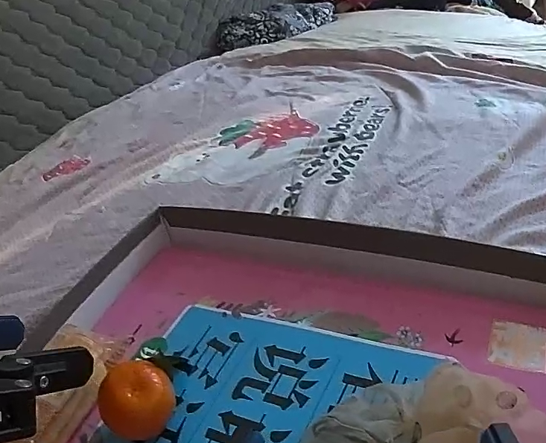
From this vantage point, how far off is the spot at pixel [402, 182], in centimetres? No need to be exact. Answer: Somewhere near 36 cm.
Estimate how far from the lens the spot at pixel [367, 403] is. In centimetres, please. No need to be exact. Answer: Close to 17 cm.
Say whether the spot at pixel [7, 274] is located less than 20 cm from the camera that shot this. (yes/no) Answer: no
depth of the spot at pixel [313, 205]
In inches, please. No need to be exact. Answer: That's 14 in.
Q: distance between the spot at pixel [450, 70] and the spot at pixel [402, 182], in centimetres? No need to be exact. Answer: ~34 cm
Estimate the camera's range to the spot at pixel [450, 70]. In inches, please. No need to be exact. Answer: 24 in or so.
